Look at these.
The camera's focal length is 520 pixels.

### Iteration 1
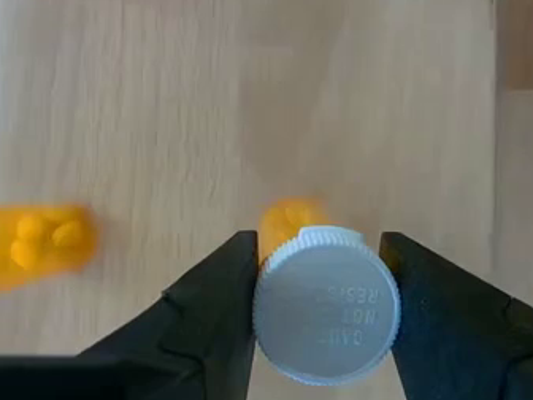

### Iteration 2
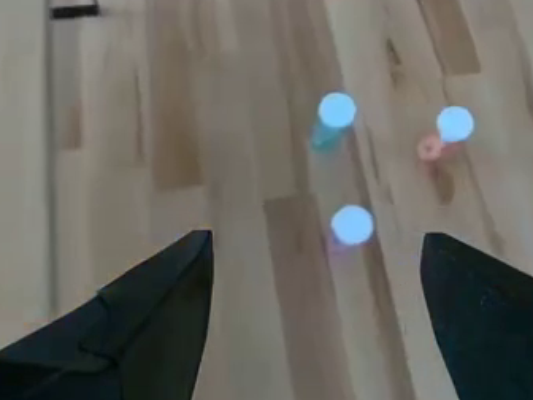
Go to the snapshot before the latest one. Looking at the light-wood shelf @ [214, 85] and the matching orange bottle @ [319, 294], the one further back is the light-wood shelf.
